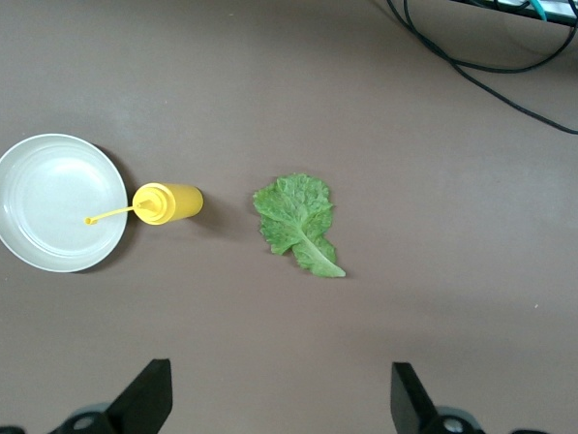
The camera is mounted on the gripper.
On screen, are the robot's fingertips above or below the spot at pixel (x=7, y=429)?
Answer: Above.
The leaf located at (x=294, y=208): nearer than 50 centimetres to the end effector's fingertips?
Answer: Yes.
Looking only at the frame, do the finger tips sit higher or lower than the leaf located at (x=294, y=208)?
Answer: Lower.
